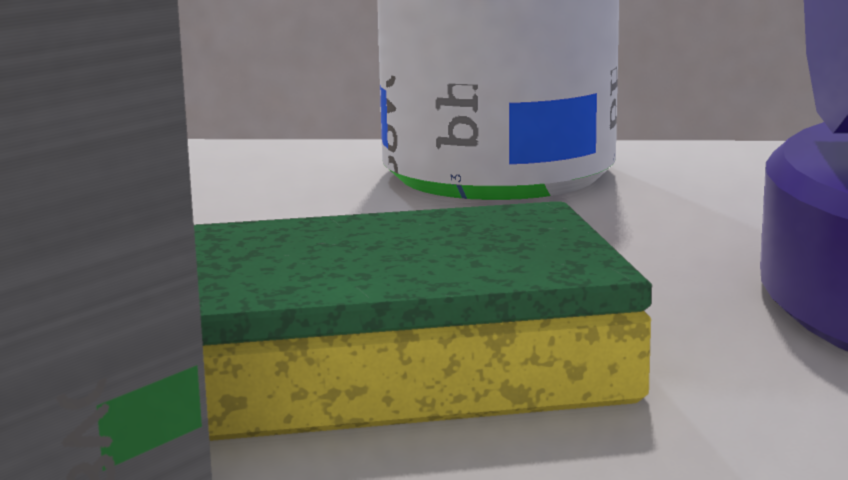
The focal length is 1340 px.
Question: From where the camera stands, is point (68, 148) or the sponge at (415, 318) closer?
Answer: point (68, 148)

Question: From where the camera stands, is point (7, 335) or point (248, 358) closer?
Answer: point (7, 335)

Question: From where the camera stands, is point (205, 466) or point (14, 226) closer?
Answer: point (14, 226)

Question: From where the camera stands, is point (543, 437) or point (188, 247) closer?
Answer: point (188, 247)

Question: Estimate the true distance between point (188, 247) and the sponge at (415, 318). (Unit: inches) Just the number.
Answer: 2.1

Question: From point (248, 358), how far is point (7, 335), in inches? Just the number.
Answer: 2.5

